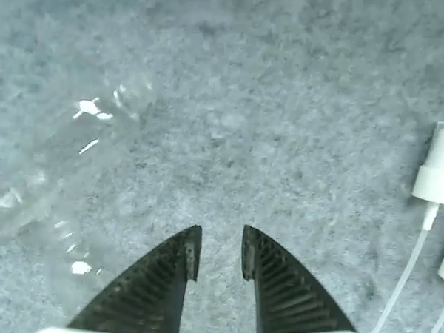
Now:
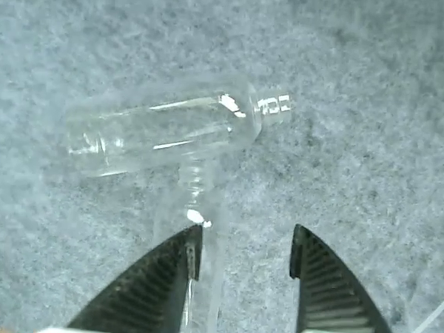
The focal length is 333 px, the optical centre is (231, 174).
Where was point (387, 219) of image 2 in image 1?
[323, 196]
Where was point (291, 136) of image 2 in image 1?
[195, 143]
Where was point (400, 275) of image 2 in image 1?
[358, 249]
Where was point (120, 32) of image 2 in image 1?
[4, 97]
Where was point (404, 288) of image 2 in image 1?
[367, 261]
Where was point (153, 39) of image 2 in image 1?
[35, 93]
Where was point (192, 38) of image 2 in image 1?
[69, 80]
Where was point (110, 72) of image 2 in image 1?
[9, 137]
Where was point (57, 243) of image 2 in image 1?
[20, 305]
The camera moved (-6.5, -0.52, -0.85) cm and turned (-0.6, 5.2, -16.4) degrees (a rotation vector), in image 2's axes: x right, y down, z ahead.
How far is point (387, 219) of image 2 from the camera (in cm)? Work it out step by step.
In image 1: (323, 196)
Lens distortion: small
With the camera's turn undone = (323, 196) rotated by (0.6, -5.2, 16.4) degrees = (282, 212)
Parallax in x = 282 − 387 = -105 px
Pixels from centre = 282 − 231 = 51 px
Depth = (focal length × move right − pixels from centre × move ahead) ÷ parallax = (333 × (-6.5) − 51 × (-0.85)) ÷ (-105) = (-2164.5 − (-43.35)) ÷ (-105) = -2121.15 ÷ (-105) = 20.2 cm
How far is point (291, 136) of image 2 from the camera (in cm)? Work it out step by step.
In image 1: (195, 143)
Lens distortion: small
With the camera's turn undone = (195, 143) rotated by (0.6, -5.2, 16.4) degrees = (175, 126)
Parallax in x = 175 − 291 = -116 px
Pixels from centre = 175 − 231 = -56 px
Depth = (focal length × move right − pixels from centre × move ahead) ÷ parallax = (333 × (-6.5) − (-56) × (-0.85)) ÷ (-116) = (-2164.5 − 47.6) ÷ (-116) = -2212.1 ÷ (-116) = 19.1 cm
